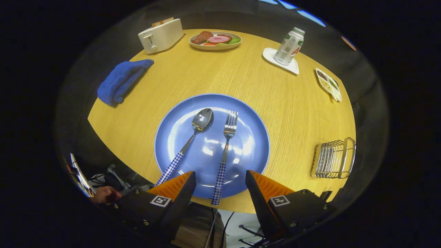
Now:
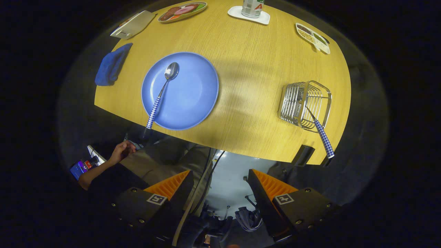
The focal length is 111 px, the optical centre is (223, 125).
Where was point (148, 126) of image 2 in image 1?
moved
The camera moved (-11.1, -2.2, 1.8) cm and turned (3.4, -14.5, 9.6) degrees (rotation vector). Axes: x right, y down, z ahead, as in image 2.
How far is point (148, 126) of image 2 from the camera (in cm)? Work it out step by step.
Same point in image 1: it moved, so can't triangulate
Estimated depth ≈ 21.1 cm
